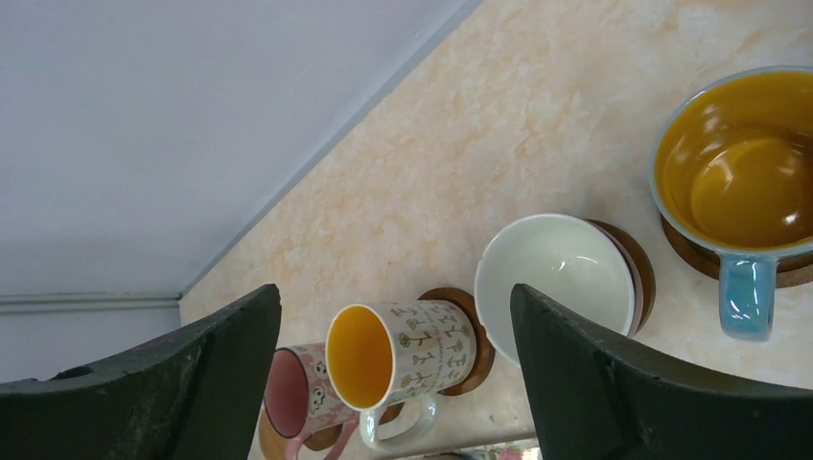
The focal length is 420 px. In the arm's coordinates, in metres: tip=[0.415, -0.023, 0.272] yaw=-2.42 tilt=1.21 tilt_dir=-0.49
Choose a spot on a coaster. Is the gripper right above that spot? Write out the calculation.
Coaster: pixel (450, 294)
Spot straight below the gripper: (614, 303)
Gap right in the image ≈ -0.160 m
Gap up in the image ≈ 0.012 m
Image right, in the arm's axes = (cos(yaw), sin(yaw)) = (cos(-2.42), sin(-2.42)) = (-0.751, -0.661)
Image up, in the arm's axes = (-sin(yaw), cos(yaw)) = (0.661, -0.751)
Move = gap right · image right + gap up · image up = -0.160 · (-0.751, -0.661) + 0.012 · (0.661, -0.751) = (0.128, 0.097) m
Target = tip + move = (0.415, -0.023) + (0.128, 0.097) = (0.543, 0.074) m
Distance to move = √(0.128² + 0.097²) = 0.161 m
Lined up (within 0.02 m)? 0.161 ≥ 0.02, so no
